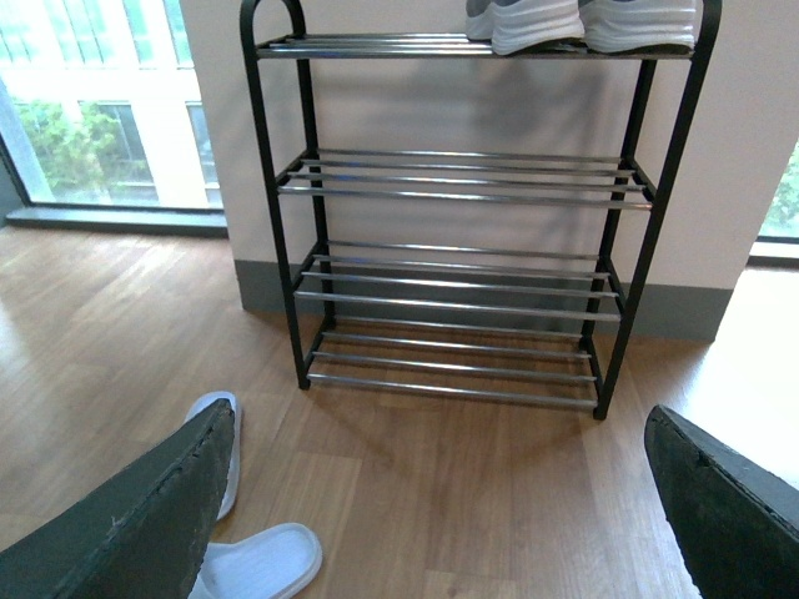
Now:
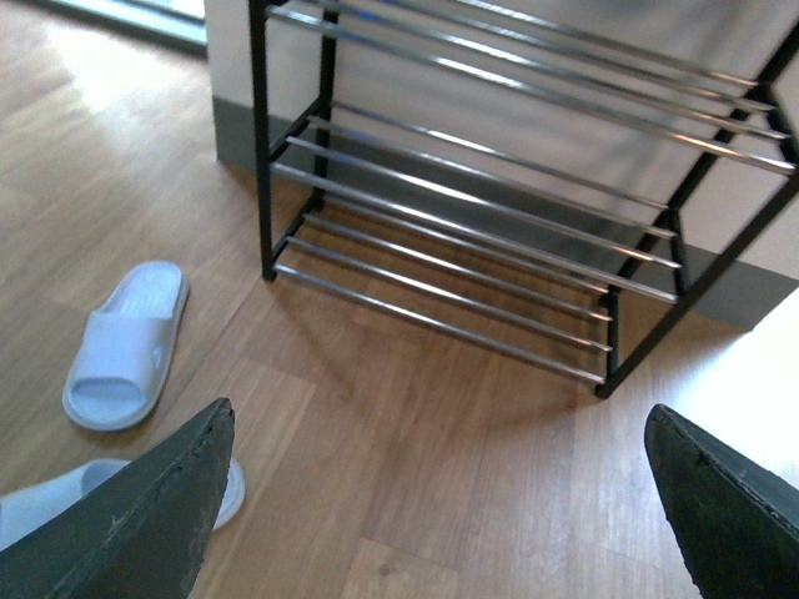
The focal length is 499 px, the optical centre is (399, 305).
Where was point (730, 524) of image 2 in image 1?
on the gripper
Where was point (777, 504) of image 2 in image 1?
on the gripper
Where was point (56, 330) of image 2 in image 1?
hidden
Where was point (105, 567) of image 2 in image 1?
on the gripper
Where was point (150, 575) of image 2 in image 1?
on the gripper
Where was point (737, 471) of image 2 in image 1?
on the gripper
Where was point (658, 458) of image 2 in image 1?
on the gripper
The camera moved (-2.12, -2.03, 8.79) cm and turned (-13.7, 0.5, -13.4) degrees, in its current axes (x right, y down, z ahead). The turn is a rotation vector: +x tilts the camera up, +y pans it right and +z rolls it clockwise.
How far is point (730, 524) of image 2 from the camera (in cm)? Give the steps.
Match in image 1: it moves with the camera, so can't triangulate
Depth ≈ 7.6 cm
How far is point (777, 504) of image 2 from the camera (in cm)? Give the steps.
Match in image 1: it moves with the camera, so can't triangulate
Depth ≈ 7.0 cm
